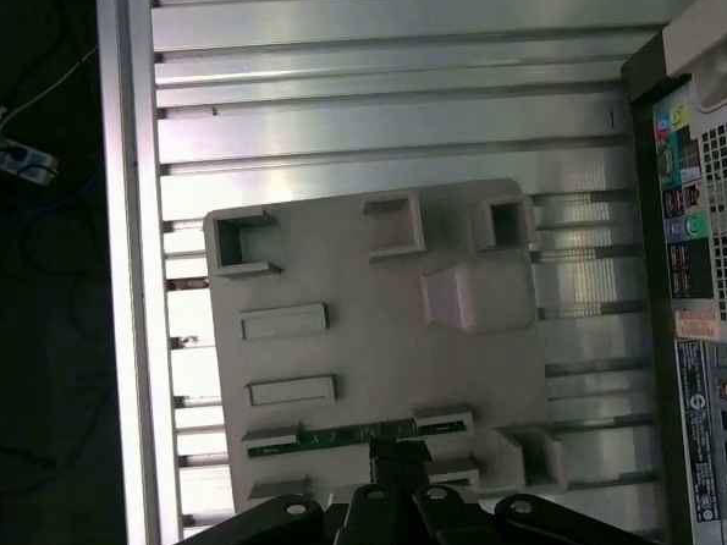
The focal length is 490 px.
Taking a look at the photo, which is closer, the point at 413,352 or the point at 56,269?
the point at 413,352

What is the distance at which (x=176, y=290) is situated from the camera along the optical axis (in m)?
0.332

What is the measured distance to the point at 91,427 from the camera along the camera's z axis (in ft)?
3.681

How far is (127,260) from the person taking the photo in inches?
12.97

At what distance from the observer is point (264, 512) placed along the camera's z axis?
0.107 metres

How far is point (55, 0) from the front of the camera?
117.9 cm

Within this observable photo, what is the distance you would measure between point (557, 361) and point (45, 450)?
1226mm

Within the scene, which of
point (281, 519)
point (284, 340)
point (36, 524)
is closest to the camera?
point (281, 519)

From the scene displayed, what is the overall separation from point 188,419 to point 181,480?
0.135 ft

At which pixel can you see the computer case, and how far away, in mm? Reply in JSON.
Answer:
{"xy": [710, 281], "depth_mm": 283}

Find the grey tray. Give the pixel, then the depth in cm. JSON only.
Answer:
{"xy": [381, 341], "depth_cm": 32.3}

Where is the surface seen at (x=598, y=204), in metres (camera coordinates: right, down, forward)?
(0.166, -0.048, 0.339)

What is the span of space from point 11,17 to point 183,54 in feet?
3.927

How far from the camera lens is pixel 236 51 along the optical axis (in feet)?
1.117

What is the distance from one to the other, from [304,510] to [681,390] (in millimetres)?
307

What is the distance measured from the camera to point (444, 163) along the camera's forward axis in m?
0.337

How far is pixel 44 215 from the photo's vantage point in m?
1.142

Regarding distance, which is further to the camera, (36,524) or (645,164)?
(36,524)

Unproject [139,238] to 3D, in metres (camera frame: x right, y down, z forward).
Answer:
(-0.154, -0.023, 0.334)
